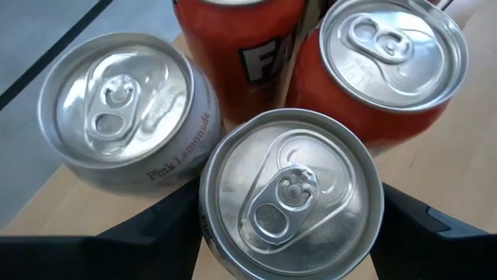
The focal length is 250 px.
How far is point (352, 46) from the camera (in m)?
0.09
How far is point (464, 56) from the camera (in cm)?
9.1
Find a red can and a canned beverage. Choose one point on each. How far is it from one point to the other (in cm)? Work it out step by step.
Red can: at (378, 76), depth ≈ 9.0 cm
Canned beverage: at (290, 197), depth ≈ 8.0 cm
Gap in the image plane ≈ 5.3 cm
Depth gap = 9.0 - 8.0 = 1.0 cm
Straight-line distance = sqrt(gap in the image plane^2 + depth gap^2) = sqrt(5.3^2 + 1.0^2) = 5.4 cm
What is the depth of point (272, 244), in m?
0.08
